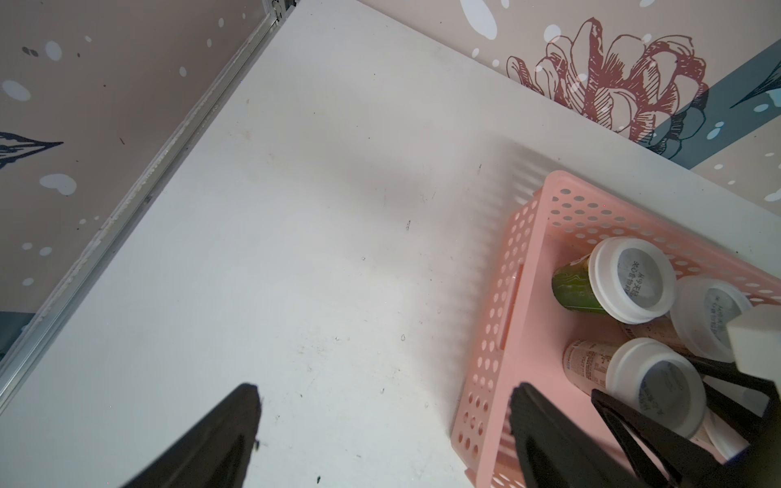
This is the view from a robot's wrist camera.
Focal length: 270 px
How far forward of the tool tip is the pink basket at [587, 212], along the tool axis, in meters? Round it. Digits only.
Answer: 0.19
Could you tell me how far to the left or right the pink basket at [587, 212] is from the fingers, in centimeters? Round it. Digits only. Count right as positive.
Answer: 20
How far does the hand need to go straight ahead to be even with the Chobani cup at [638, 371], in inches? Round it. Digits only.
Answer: 3
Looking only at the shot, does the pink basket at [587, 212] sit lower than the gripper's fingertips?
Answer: no
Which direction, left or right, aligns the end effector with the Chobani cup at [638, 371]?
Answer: right
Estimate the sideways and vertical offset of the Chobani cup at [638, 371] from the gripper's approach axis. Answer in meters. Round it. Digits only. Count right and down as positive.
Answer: [0.18, 0.08]
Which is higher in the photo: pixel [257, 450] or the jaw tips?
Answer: the jaw tips
